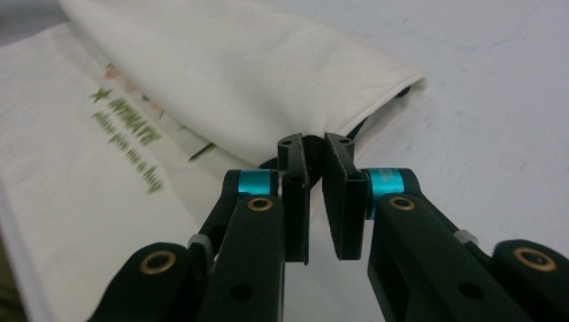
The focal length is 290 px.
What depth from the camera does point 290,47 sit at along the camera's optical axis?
17.5 centimetres

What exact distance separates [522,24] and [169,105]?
0.270 metres

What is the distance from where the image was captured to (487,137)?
0.166 metres

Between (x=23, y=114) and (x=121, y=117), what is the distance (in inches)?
3.42

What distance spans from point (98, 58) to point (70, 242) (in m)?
0.183

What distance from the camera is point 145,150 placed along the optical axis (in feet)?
0.607

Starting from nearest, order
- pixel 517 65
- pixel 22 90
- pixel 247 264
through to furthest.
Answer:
1. pixel 247 264
2. pixel 517 65
3. pixel 22 90

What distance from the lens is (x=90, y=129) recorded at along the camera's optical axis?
20.4 cm

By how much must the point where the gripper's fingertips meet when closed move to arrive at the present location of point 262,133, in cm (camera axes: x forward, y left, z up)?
(3.9, 2.0, 2.1)

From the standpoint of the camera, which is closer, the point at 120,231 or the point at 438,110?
the point at 120,231

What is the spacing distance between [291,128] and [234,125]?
37 mm

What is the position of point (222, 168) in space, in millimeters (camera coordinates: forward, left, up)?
(168, 36, -5)

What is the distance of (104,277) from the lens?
0.137 meters

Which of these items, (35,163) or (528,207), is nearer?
(528,207)

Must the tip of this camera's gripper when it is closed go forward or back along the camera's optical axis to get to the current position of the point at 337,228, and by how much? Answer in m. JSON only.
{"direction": "back", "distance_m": 0.026}

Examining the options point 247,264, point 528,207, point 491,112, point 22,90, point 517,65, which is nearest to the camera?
point 247,264

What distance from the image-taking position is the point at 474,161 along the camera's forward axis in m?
0.158

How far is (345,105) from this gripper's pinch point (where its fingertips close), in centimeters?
4.5

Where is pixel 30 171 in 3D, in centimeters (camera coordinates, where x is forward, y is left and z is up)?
(18.5, 16.2, -0.7)

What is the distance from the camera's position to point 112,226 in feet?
0.505

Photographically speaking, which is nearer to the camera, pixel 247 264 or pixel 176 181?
pixel 247 264

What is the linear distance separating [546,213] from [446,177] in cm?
4.5

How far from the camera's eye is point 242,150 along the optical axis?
15.8 cm

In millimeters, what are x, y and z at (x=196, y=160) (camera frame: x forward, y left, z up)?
(175, 53, 0)

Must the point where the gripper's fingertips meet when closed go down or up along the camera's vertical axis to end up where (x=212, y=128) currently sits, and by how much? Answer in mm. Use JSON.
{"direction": "up", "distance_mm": 25}

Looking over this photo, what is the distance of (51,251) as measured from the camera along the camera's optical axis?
148 millimetres

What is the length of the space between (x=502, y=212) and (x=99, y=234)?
7.99 inches
